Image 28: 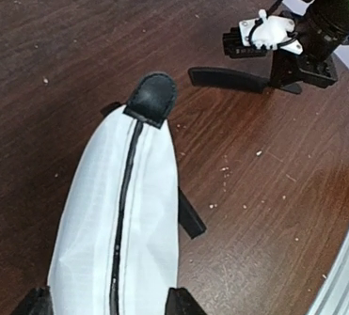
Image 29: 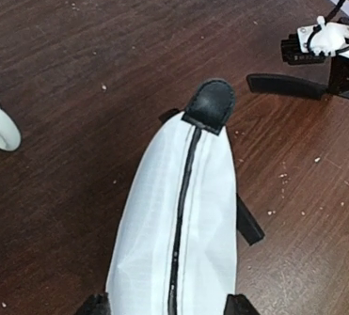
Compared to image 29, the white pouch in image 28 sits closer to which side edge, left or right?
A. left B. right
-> A. left
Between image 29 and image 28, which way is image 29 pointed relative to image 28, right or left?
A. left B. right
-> A. left
